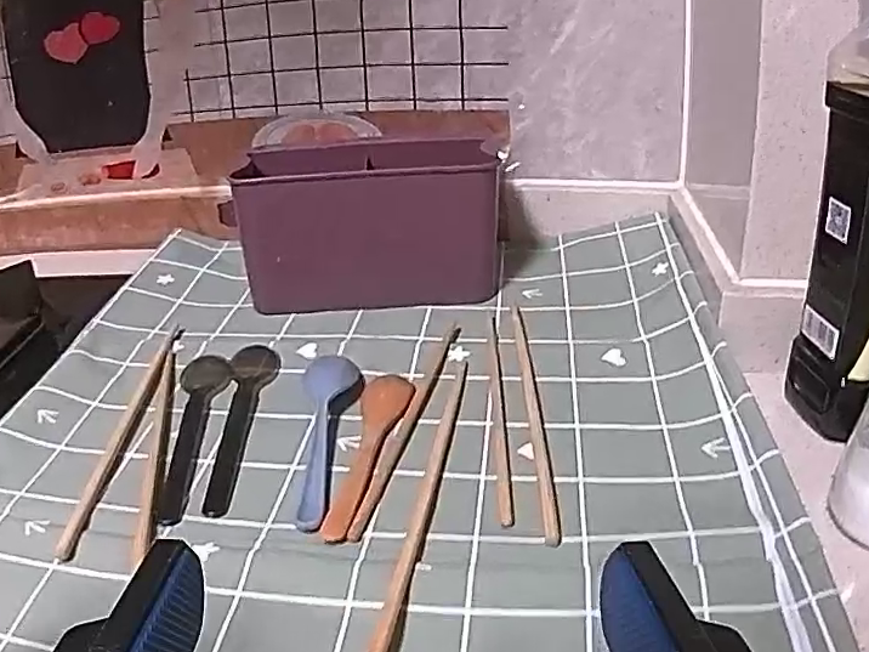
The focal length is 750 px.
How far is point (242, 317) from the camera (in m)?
0.548
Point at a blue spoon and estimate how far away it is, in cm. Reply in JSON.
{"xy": [333, 379], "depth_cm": 44.9}
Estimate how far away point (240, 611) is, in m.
0.300
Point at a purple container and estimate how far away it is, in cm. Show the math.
Position in the image: (346, 226)
Endpoints: (239, 231), (498, 216)
Size in pixels = √((498 − 239)² + (231 − 216)²) = 259 px
Physical size ≈ 18.1 cm
Distance = focal length × physical size ÷ size in pixels = 750 × 18.1 ÷ 259 = 52.4 cm
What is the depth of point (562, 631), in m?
0.278
